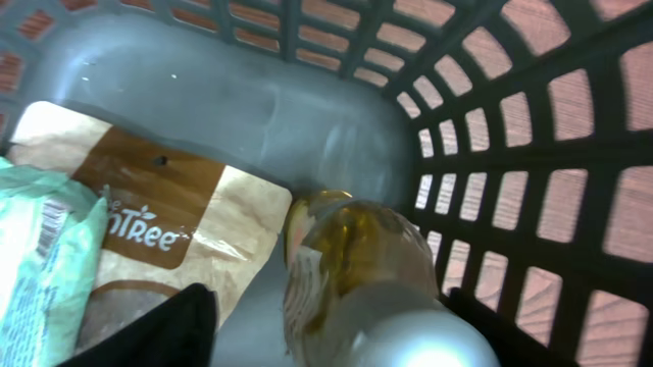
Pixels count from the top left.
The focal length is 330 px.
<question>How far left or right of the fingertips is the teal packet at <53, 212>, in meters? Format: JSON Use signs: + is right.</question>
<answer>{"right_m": -0.125}</answer>
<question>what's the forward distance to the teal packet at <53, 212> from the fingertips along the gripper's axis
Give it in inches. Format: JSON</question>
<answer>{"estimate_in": 2.3}</answer>
